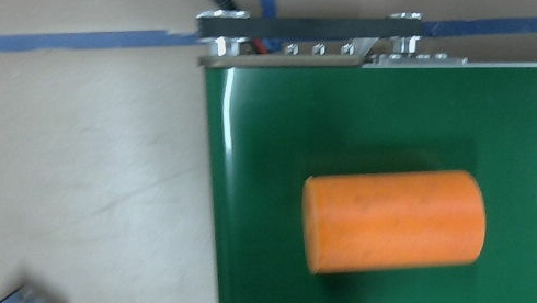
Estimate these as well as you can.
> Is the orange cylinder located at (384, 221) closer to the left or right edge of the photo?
right
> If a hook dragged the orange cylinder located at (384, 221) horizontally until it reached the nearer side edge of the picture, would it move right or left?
right
